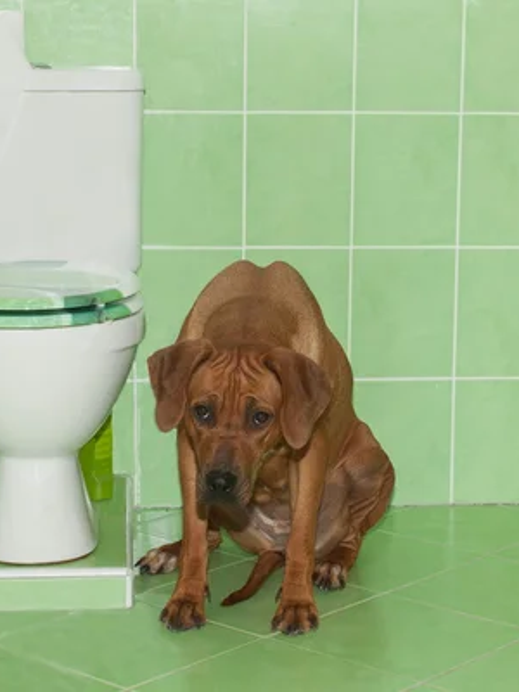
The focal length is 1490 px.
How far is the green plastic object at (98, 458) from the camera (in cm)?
345.7
